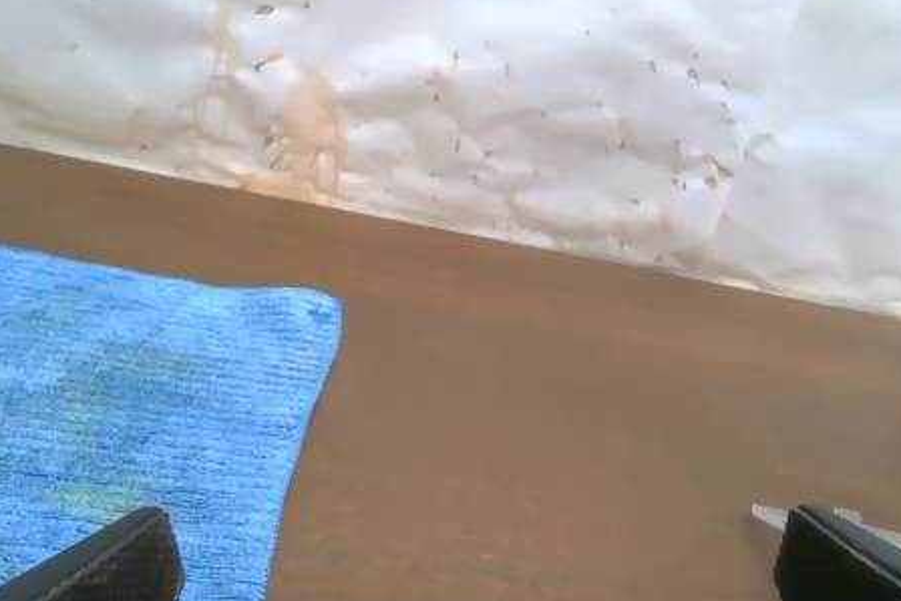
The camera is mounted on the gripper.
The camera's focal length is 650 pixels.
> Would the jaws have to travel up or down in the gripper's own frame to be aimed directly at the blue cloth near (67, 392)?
down
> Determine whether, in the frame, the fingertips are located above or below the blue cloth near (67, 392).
below
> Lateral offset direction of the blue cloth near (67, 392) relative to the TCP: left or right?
left
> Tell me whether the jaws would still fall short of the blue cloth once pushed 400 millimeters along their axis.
no
